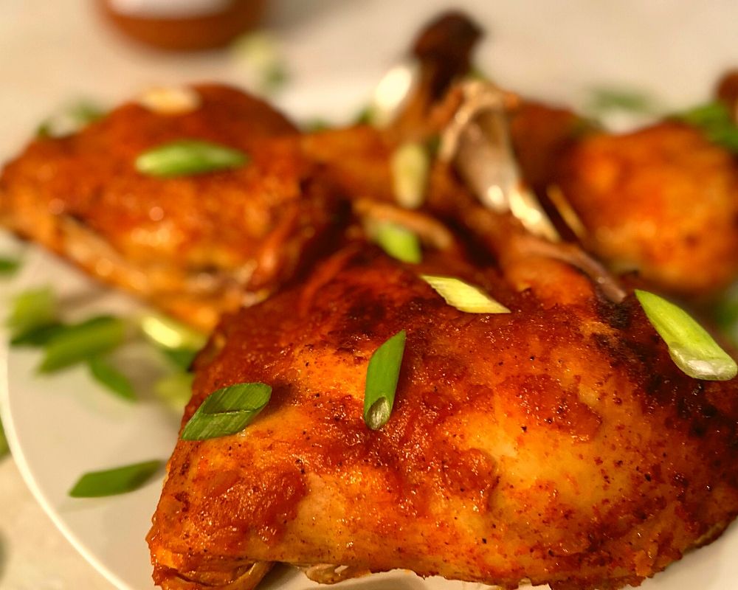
To grasp the green onion garnish at (189, 158), what opening width is needed in cm?
0.8

I'm curious how long the green onion garnish at (189, 158) is. Answer in cm.
2.6

